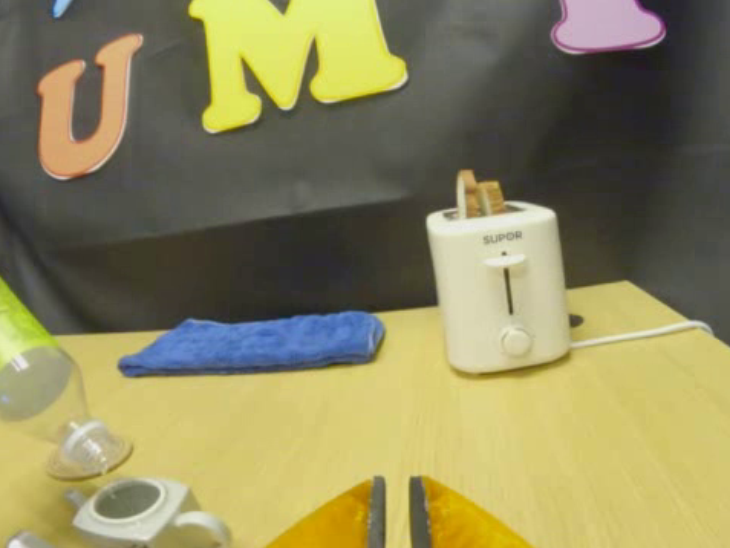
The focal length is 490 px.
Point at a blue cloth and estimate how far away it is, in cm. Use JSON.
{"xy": [256, 340], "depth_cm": 59.8}
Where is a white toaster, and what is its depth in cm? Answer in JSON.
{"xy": [499, 287], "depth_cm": 43.6}
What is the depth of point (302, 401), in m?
0.455
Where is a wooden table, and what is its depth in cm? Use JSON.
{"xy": [646, 467], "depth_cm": 25.7}
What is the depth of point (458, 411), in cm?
39.4
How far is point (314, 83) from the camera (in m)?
0.679
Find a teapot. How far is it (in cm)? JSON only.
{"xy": [141, 527], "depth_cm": 17.5}
